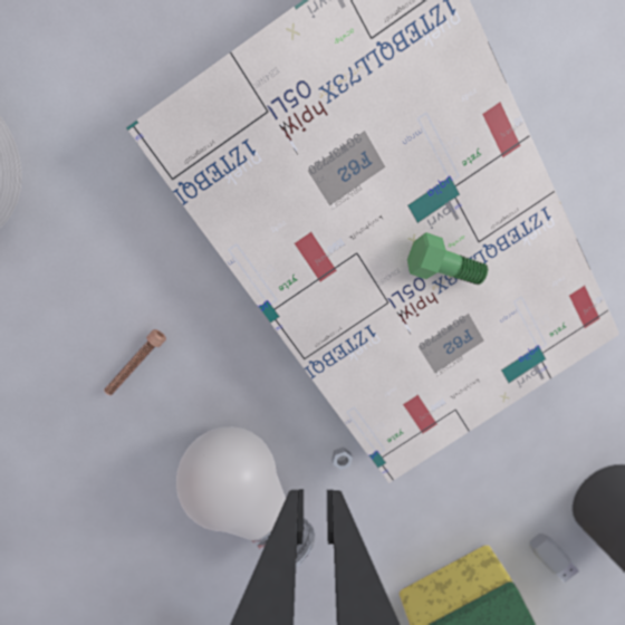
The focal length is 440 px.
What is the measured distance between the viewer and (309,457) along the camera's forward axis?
23.9cm

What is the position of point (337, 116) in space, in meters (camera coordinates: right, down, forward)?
(0.010, -0.075, 0.169)

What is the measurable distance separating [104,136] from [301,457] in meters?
0.181

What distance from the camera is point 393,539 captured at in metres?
0.261

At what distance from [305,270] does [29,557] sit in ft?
0.704

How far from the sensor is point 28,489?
224mm

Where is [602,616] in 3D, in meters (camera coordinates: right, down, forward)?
(0.197, 0.207, 0.301)

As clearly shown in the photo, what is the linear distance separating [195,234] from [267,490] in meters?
0.120

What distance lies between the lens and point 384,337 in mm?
196

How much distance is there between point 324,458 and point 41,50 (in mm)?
225

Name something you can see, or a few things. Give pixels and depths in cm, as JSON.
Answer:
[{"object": "bulb", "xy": [234, 487], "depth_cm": 18.8}, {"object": "nut", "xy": [343, 462], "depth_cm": 24.0}, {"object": "bolt", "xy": [438, 259], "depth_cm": 17.3}, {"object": "book", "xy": [351, 198], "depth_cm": 17.8}, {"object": "plug", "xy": [553, 557], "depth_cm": 27.0}]

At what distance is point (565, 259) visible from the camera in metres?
0.197

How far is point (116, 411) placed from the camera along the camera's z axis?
21.9 cm

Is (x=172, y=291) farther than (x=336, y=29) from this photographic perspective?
Yes

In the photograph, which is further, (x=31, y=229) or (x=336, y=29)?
(x=31, y=229)

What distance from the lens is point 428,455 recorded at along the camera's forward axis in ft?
0.707

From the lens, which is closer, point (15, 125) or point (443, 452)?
point (15, 125)

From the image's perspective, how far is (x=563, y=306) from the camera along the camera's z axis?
20.3 centimetres
